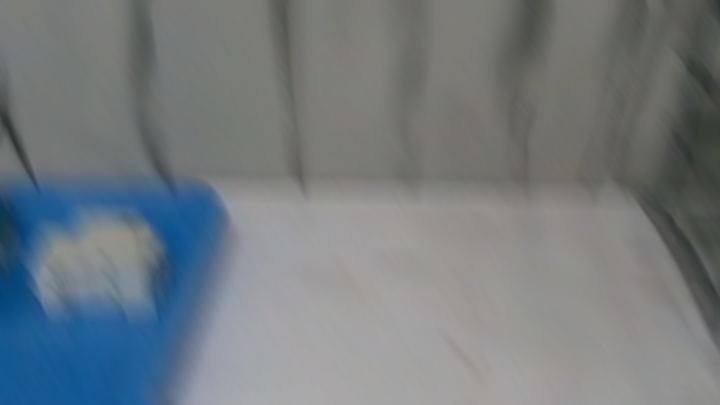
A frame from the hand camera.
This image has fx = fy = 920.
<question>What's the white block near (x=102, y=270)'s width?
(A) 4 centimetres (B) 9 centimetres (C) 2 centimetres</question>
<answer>(B)</answer>
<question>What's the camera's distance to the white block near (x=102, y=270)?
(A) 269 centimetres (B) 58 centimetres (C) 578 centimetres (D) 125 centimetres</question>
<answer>(B)</answer>
